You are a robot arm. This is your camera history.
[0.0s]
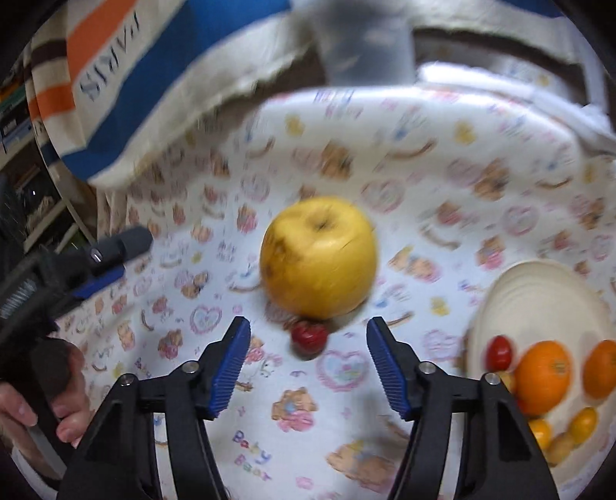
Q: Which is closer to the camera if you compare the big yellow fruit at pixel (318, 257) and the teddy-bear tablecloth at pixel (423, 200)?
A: The big yellow fruit
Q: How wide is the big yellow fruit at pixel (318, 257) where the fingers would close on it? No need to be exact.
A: 82 mm
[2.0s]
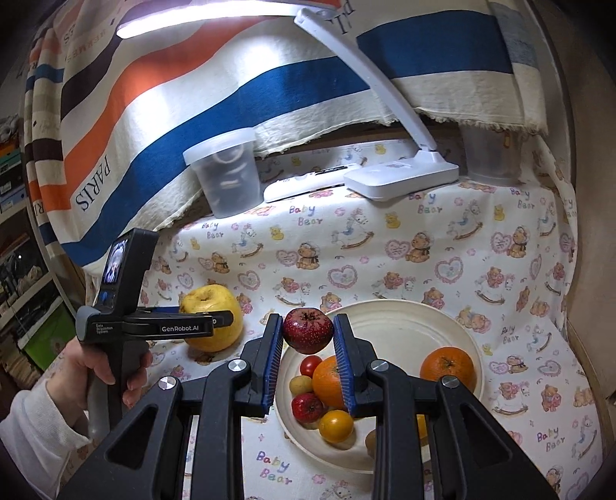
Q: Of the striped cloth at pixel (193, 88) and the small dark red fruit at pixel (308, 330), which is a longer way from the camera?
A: The striped cloth
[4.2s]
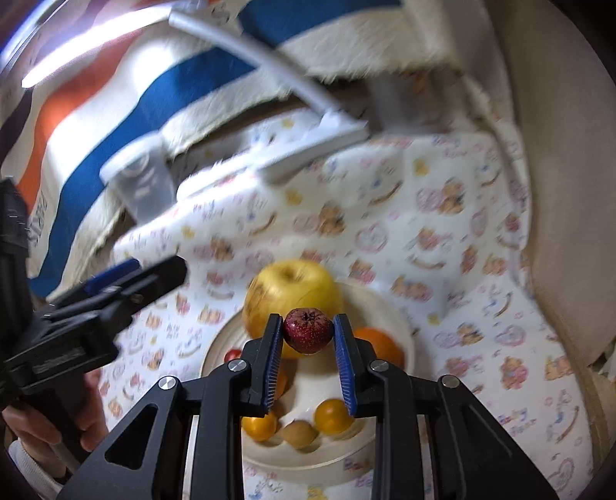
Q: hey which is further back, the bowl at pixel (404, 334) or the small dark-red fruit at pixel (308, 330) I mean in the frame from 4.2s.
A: The bowl
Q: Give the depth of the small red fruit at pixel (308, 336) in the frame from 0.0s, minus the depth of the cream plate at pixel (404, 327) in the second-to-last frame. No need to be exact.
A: -89 mm
